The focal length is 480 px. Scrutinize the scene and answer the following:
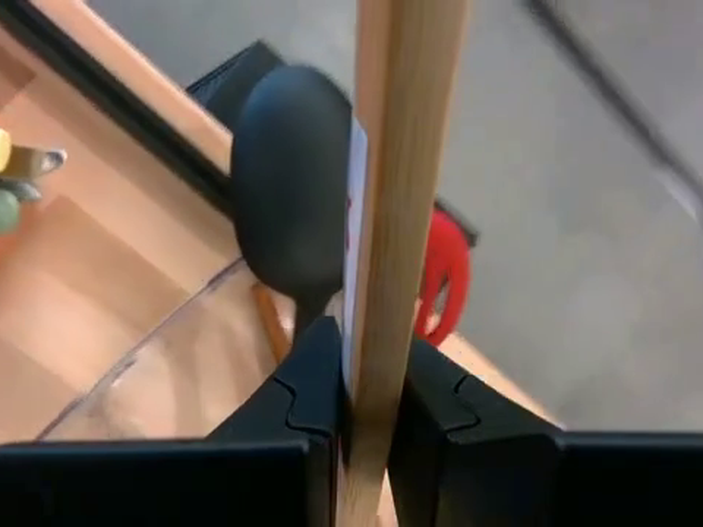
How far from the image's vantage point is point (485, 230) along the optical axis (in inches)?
54.98

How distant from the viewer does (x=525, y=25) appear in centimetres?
143.6

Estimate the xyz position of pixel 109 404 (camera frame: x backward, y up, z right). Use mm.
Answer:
(-289, -89, -152)

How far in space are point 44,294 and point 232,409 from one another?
13.7 centimetres

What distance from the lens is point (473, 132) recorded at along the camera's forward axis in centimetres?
137.9

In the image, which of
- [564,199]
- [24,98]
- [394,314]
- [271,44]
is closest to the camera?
[394,314]

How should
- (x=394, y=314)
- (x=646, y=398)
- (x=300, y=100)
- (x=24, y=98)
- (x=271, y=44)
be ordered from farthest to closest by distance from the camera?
1. (x=646, y=398)
2. (x=271, y=44)
3. (x=24, y=98)
4. (x=300, y=100)
5. (x=394, y=314)

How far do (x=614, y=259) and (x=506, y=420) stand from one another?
1.71 m

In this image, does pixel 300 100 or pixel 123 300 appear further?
pixel 123 300

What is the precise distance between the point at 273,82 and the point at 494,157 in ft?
4.26

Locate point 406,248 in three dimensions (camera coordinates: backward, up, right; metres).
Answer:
(-0.063, 0.002, 0.007)

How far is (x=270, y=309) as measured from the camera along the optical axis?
31.9cm

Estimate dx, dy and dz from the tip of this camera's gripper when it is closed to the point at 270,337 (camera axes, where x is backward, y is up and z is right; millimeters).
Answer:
(-213, -32, -58)

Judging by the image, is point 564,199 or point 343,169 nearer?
point 343,169

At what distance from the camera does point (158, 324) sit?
0.30 m

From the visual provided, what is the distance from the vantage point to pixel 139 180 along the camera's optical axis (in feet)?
0.96

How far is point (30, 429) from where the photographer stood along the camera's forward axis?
274 millimetres

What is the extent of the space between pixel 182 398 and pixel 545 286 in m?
1.36

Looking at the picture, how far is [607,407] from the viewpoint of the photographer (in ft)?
5.14

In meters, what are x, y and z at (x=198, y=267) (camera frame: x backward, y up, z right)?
(-0.306, -0.002, -0.100)

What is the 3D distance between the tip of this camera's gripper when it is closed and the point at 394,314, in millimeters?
44

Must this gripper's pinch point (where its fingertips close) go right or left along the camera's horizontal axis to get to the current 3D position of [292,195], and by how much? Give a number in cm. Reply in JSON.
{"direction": "left", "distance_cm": 2.9}

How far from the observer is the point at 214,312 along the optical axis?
0.31 m

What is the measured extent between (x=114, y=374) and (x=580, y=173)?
5.017ft

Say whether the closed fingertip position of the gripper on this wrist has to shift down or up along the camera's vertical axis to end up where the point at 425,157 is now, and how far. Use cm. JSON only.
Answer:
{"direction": "up", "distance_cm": 3.1}

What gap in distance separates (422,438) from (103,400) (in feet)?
0.91
